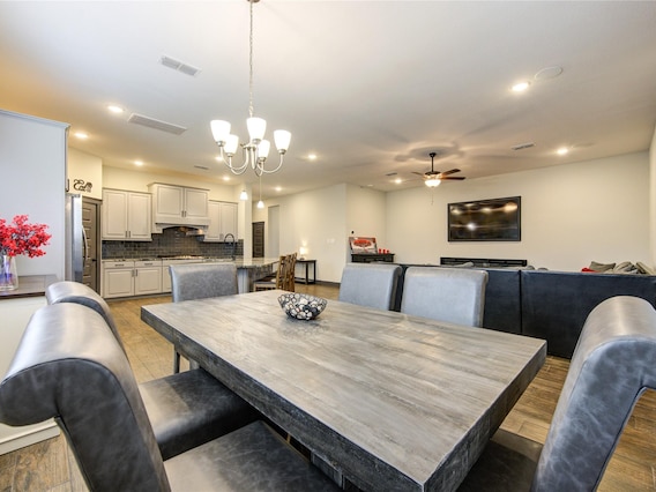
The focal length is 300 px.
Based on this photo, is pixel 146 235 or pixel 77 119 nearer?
pixel 77 119

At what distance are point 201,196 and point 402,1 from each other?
616 cm

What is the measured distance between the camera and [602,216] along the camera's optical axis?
208 inches

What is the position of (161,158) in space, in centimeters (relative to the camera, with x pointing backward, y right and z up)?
(-563, -303, 159)

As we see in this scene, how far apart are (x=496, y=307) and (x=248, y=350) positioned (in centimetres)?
310

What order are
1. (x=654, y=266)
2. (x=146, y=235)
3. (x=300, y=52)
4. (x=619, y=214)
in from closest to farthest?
(x=300, y=52) → (x=654, y=266) → (x=619, y=214) → (x=146, y=235)

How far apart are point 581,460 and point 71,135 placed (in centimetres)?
611

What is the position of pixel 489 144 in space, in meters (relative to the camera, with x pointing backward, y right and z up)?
(-4.59, 2.54, 1.59)

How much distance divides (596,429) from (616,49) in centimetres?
329

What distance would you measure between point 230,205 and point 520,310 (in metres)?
6.63

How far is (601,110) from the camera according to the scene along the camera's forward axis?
3.42 meters

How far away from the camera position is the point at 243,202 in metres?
7.61

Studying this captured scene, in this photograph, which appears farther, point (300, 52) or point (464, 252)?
point (464, 252)

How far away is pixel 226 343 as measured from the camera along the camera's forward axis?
123 cm

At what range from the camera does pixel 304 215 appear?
859cm

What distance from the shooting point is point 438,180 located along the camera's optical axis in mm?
5096

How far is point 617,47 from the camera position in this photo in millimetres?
2357

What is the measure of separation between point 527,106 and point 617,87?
783 millimetres

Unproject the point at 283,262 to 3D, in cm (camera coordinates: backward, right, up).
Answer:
(-490, -71, -27)

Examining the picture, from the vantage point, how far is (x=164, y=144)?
484 centimetres

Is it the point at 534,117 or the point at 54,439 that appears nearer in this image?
the point at 54,439

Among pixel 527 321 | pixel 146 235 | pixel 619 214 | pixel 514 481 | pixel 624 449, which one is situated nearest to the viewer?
pixel 514 481

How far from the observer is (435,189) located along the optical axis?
7591 mm
